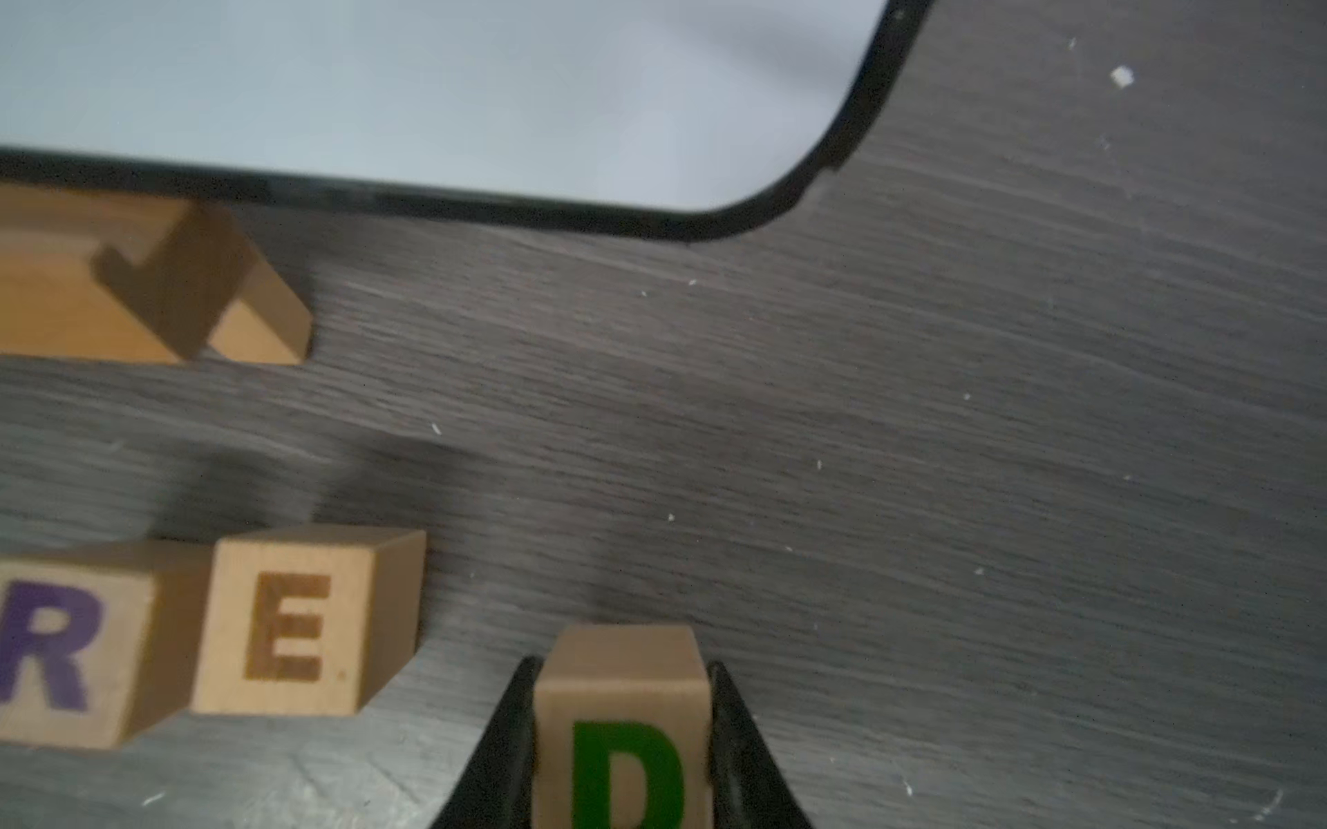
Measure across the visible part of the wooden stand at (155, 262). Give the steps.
True size ≈ 2.5 cm
Edges: (149, 362), (159, 197)
Size in pixels = √((159 - 149)² + (362 - 197)²) = 165 px
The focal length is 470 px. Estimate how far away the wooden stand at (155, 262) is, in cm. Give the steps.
Distance = focal length × true size / size in pixels = 470 × 2.5 / 165 = 7.1 cm
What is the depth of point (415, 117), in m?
0.066
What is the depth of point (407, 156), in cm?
7.1
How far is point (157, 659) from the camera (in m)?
0.089
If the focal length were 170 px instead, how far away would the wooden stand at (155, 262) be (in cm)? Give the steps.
Distance = focal length × true size / size in pixels = 170 × 2.5 / 165 = 2.6 cm
